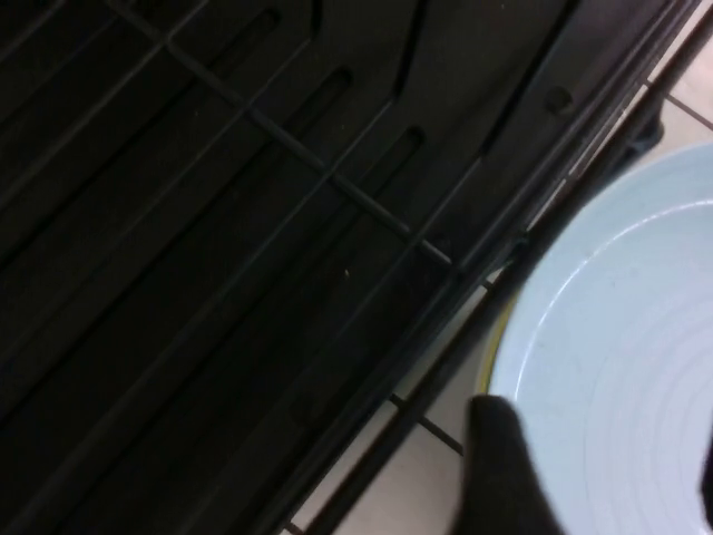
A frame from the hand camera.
Estimate the camera's range to the spot at <429, 475>. Roughly is fine. Spell it out. eight inches
